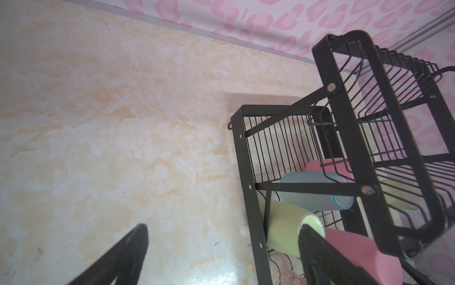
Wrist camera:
EE-frame delta to the dish rack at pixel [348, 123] (mm): 124 to the right, 35 up, 81 forward
